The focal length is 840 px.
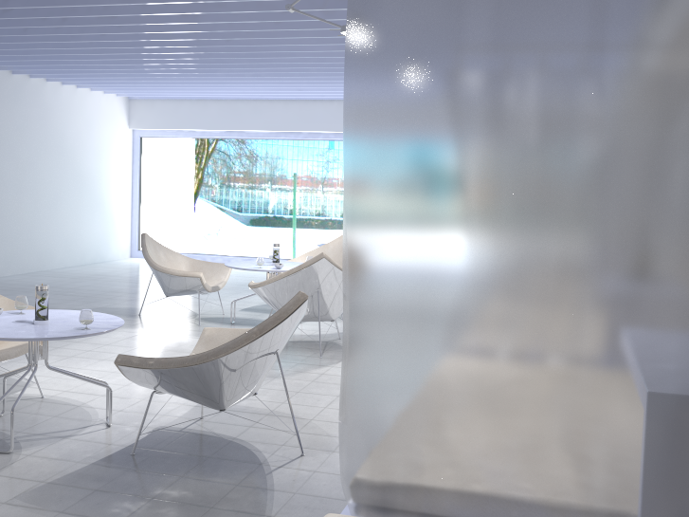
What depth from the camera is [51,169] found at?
10953 millimetres

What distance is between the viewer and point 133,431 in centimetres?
415

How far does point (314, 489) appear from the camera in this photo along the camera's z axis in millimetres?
3472

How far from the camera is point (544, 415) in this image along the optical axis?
7.20ft

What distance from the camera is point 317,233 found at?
14010 millimetres

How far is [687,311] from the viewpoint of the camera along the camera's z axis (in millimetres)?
2062

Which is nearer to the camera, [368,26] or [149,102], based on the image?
[368,26]

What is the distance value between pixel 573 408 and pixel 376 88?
97 cm

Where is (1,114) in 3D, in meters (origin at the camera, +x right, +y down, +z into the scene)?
(-4.10, -1.72, 9.91)

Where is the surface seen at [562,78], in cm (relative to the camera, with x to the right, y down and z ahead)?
(55, -45, 212)

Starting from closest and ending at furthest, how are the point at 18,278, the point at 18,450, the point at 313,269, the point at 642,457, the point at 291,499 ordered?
the point at 642,457 → the point at 291,499 → the point at 18,450 → the point at 313,269 → the point at 18,278

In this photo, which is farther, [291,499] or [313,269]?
[313,269]

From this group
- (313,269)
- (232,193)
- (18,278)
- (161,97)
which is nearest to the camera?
(313,269)

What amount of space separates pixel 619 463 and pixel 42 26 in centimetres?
608

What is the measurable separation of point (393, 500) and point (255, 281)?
332 inches

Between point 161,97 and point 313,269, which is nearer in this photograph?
point 313,269

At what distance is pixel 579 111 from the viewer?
2101 millimetres

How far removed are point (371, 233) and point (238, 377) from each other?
1.67 m

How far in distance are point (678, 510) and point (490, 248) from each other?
79 cm

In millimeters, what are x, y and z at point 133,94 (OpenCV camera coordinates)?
(-3135, -2432, 12330)

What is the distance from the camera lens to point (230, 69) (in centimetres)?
932

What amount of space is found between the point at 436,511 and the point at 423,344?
448mm

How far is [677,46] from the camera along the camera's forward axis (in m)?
2.02
